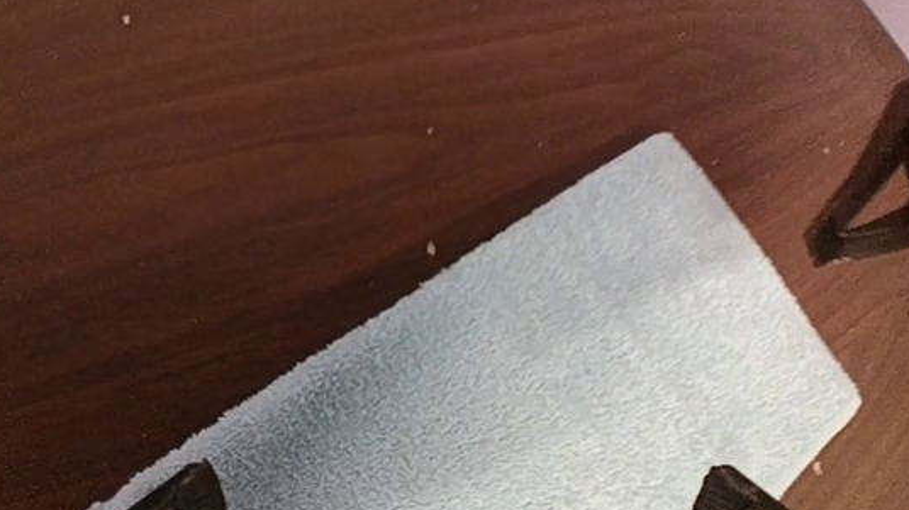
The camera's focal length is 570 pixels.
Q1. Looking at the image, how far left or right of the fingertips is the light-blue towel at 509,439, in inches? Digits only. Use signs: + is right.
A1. +0.7

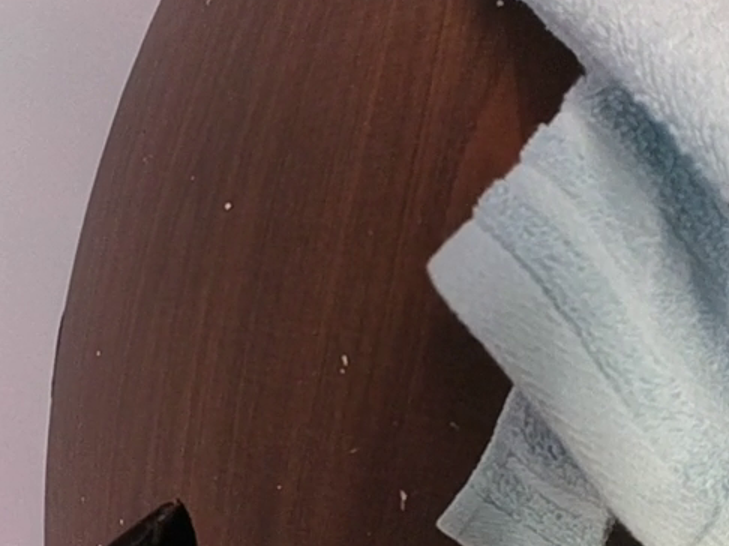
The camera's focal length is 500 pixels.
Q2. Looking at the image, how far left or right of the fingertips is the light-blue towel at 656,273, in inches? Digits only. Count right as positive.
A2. +2.0

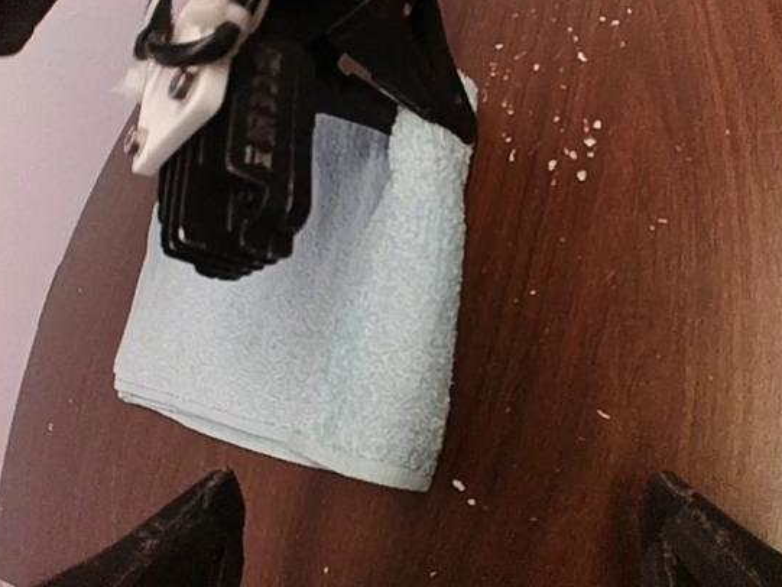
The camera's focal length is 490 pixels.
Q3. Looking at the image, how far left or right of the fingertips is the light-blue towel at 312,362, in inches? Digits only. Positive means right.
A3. -2.1

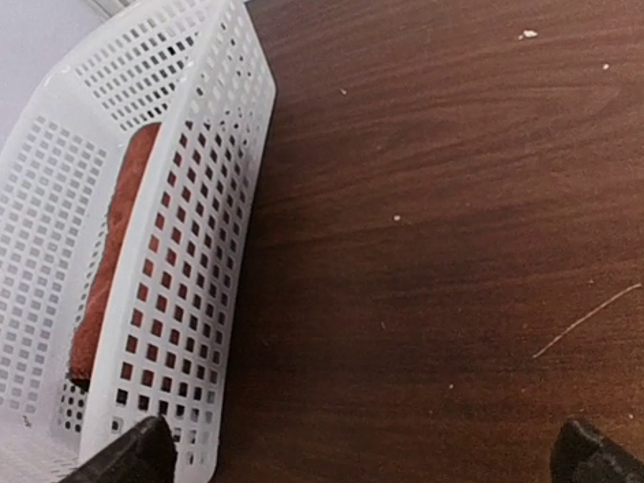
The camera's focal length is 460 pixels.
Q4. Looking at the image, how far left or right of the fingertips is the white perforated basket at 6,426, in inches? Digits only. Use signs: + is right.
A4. -10.6

